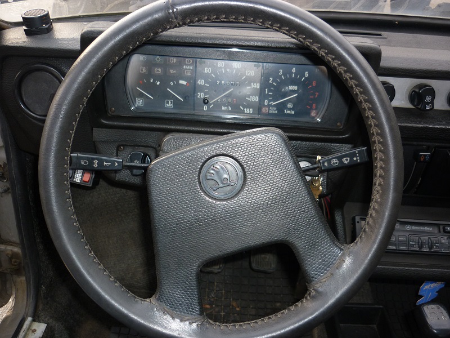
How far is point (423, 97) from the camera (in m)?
0.619
